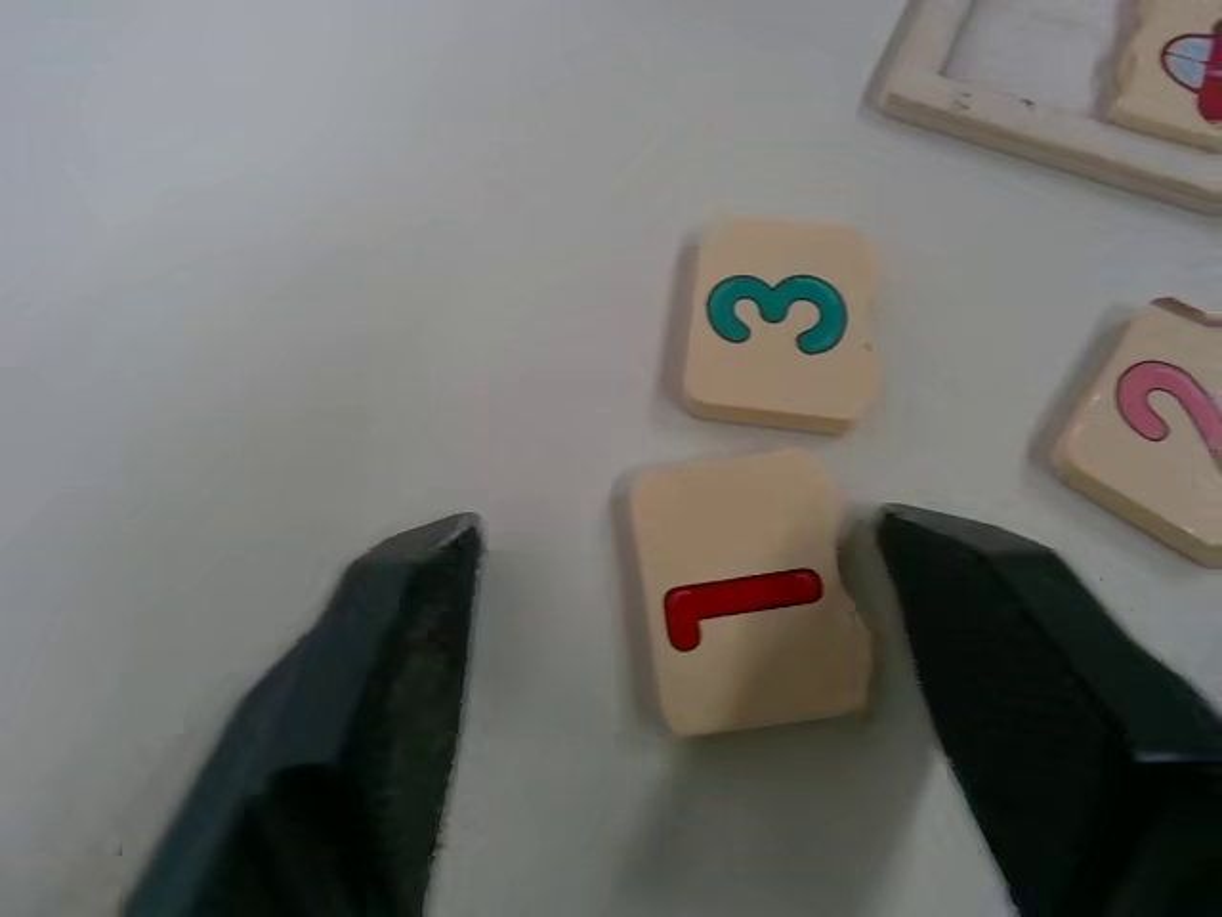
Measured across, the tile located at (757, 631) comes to 0.025 m.
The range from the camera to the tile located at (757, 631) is 0.095 m.
